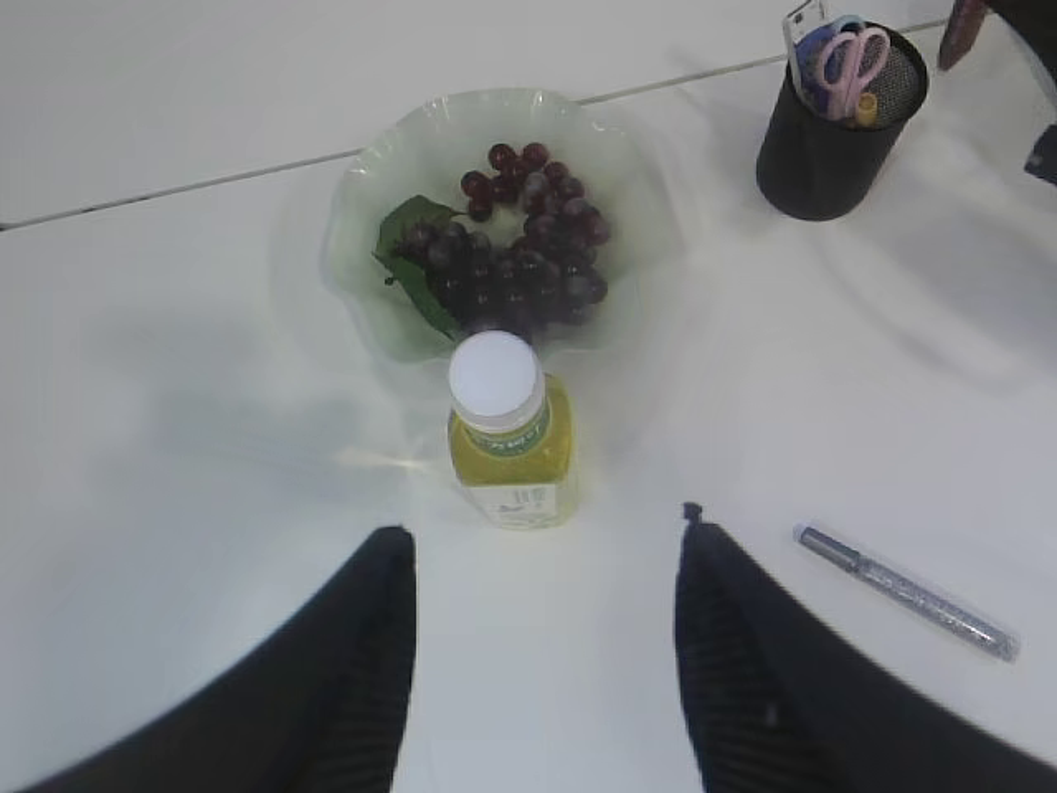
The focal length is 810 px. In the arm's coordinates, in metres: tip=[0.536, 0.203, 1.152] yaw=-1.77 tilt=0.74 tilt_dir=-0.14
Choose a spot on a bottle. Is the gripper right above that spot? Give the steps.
Bottle: at (512, 441)
Going straight down, the gripper lands at: (570, 662)
Error right in the picture ≈ -0.023 m
Error up in the picture ≈ 0.087 m
Picture right, in the arm's axes = (cos(yaw), sin(yaw)) = (cos(-1.77), sin(-1.77)) = (-0.198, -0.980)
Picture up, in the arm's axes = (-sin(yaw), cos(yaw)) = (0.980, -0.198)
Move = error right × picture right + error up × picture up = -0.023 × (-0.198, -0.980) + 0.087 × (0.980, -0.198) = (0.090, 0.005) m
Goal = tip + move = (0.536, 0.203) + (0.090, 0.005) = (0.626, 0.208) m
Distance to move = √(0.090² + 0.005²) = 0.090 m
Lined up (within 0.02 m)? 0.090 ≥ 0.02, so no
